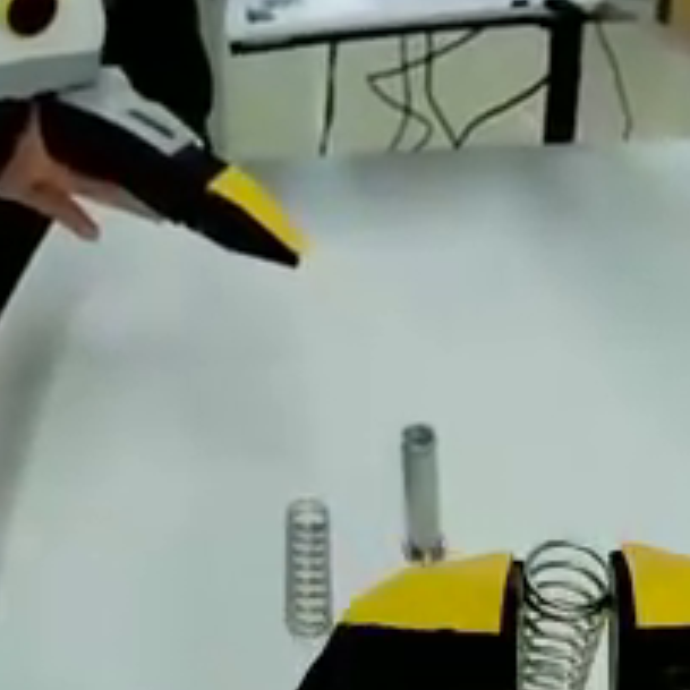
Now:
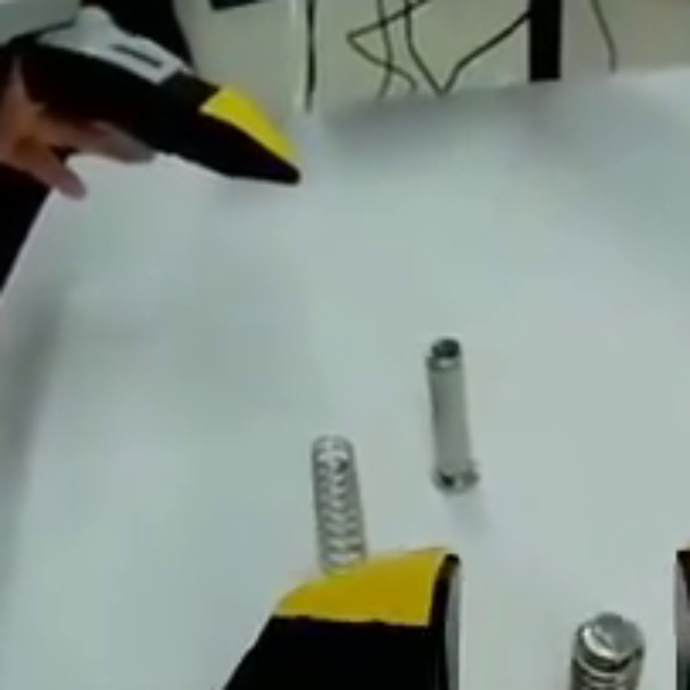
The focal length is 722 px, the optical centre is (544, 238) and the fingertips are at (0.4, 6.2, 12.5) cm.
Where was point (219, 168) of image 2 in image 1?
[222, 242]
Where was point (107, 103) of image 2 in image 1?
[119, 168]
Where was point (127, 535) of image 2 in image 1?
[108, 568]
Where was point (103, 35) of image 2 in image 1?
[120, 98]
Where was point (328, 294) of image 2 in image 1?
[321, 352]
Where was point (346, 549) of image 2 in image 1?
[311, 609]
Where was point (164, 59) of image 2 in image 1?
[177, 129]
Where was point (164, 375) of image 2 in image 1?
[159, 411]
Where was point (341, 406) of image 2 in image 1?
[323, 464]
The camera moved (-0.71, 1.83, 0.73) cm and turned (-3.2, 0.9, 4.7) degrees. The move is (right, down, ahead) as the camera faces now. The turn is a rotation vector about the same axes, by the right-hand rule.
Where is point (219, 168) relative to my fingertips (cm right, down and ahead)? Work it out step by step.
In image 1: (222, 242)
Lens distortion: too large to triangulate
Estimated depth ≈ 25.4 cm
Right of the camera ≈ -12.4 cm
Down from the camera ≈ -2.7 cm
From the fingertips = (right, down, depth) − fingertips = (-12.4, -2.7, 25.4) − (0.4, 6.2, 12.5) = (-12.8, -8.9, 12.9) cm
Is that point where the fingertips would close? no
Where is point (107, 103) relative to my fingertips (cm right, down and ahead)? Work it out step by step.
In image 1: (119, 168)
Lens distortion: too large to triangulate
Estimated depth ≈ 24.7 cm
Right of the camera ≈ -17.5 cm
Down from the camera ≈ -5.4 cm
From the fingertips = (right, down, depth) − fingertips = (-17.5, -5.4, 24.7) − (0.4, 6.2, 12.5) = (-17.9, -11.6, 12.2) cm
Is that point where the fingertips would close? no
